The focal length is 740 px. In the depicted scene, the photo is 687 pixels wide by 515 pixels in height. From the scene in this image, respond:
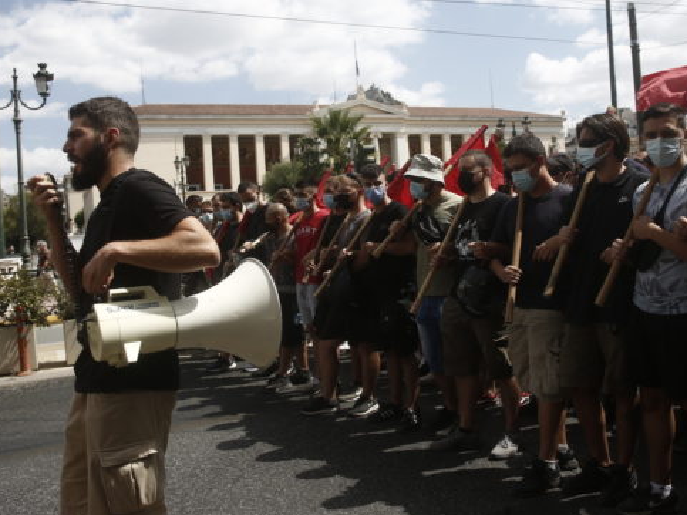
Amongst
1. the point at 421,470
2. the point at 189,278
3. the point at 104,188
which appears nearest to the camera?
the point at 104,188

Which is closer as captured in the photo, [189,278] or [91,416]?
[91,416]

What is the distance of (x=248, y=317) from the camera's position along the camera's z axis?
266 centimetres

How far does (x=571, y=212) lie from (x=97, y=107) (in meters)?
2.67

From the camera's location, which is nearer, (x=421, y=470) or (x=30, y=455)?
(x=421, y=470)

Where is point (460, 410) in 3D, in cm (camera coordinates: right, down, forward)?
(81, 107, 514)

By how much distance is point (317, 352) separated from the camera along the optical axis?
667cm

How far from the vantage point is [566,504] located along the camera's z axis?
12.8 feet

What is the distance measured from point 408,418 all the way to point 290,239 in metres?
2.56

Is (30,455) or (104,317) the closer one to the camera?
(104,317)

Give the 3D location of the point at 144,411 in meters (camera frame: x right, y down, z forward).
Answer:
(-0.69, 0.54, 2.62)

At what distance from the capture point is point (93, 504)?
101 inches

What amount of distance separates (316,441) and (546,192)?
252 centimetres

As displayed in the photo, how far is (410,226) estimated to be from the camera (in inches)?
231

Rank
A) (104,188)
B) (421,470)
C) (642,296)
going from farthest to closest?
(421,470)
(642,296)
(104,188)

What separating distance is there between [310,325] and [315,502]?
135 inches

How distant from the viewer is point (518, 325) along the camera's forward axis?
4.45 m

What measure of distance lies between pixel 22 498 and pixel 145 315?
291 centimetres

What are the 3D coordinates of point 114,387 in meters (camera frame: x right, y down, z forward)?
(-0.79, 0.45, 2.60)

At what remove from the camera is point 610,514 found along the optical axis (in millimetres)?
3717

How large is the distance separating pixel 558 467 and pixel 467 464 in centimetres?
62

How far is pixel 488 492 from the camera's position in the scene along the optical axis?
4.18 m

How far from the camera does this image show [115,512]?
252 centimetres
